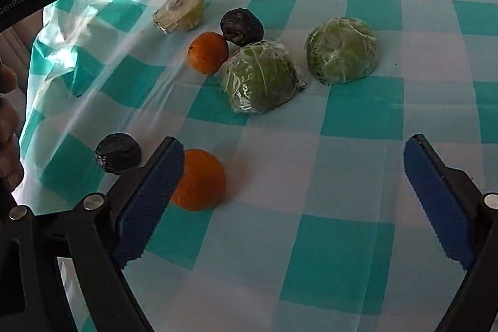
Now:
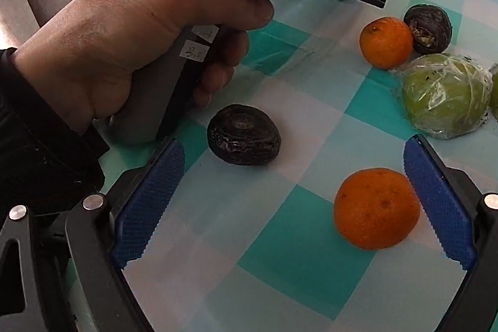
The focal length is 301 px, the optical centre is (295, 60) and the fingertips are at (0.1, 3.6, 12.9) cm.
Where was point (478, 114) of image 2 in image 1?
[280, 84]
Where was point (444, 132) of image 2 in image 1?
[253, 108]
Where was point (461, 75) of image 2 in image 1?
[249, 58]
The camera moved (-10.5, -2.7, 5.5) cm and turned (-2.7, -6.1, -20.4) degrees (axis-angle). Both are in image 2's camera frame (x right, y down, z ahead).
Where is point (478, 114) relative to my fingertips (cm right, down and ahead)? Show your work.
Same point in image 1: (280, 84)
Lens distortion: too large to triangulate
Depth ~ 15.9 cm
Right of the camera ~ 11.3 cm
Down from the camera ~ 3.4 cm
From the fingertips = (right, down, depth) - fingertips = (11.3, 3.4, 15.9) - (0.1, 3.6, 12.9) = (11.2, -0.2, 3.0) cm
Between the fingers? no
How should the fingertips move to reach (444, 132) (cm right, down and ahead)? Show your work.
Same point in image 1: (253, 108)
Lens distortion: too large to triangulate
Depth ~ 16.2 cm
Right of the camera ~ 9.0 cm
Down from the camera ~ 4.4 cm
From the fingertips = (right, down, depth) - fingertips = (9.0, 4.4, 16.2) - (0.1, 3.6, 12.9) = (8.9, 0.8, 3.3) cm
Between the fingers? no
